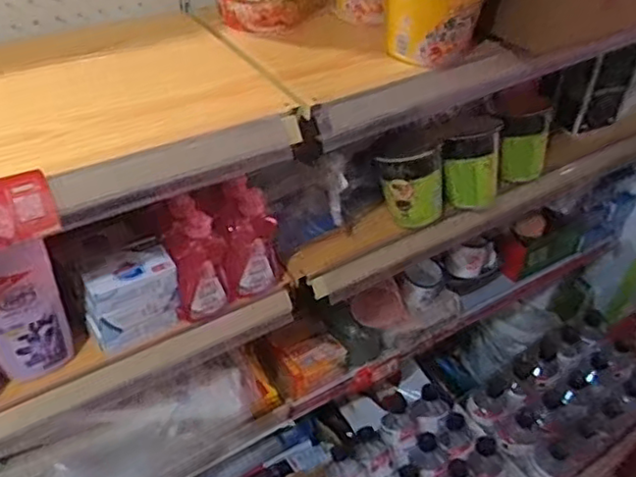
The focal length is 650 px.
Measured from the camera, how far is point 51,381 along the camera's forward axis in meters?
0.758

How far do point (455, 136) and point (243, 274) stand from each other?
17.05 inches

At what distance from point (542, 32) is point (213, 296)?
1.689ft

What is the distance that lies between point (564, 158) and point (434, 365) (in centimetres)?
50.8

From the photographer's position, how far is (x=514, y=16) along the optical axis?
78.0 centimetres

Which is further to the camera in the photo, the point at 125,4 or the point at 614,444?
the point at 614,444

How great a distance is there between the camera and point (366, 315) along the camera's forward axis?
113.9 cm

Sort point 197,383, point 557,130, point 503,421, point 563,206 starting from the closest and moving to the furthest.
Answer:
point 197,383 < point 503,421 < point 557,130 < point 563,206

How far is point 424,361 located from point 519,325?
309 mm

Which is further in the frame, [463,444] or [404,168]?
[463,444]

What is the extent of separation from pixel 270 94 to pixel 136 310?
29.4 centimetres

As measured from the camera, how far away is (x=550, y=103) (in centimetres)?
114.1

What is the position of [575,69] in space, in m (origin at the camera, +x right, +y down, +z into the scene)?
(0.426, -0.280, 1.066)

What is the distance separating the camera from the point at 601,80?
1.092 meters

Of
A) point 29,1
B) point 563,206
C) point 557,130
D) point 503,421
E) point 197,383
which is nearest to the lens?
point 29,1

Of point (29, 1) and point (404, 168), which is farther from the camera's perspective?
point (404, 168)

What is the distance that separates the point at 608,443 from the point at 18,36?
1073 millimetres

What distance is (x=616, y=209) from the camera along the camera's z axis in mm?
1379

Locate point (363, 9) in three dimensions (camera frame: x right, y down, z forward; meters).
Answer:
(0.059, -0.298, 0.838)

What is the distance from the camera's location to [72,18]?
2.610ft

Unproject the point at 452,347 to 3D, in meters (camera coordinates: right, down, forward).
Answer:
(0.330, 0.267, 1.576)

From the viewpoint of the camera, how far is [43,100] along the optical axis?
65.3 cm

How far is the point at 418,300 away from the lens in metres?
1.186
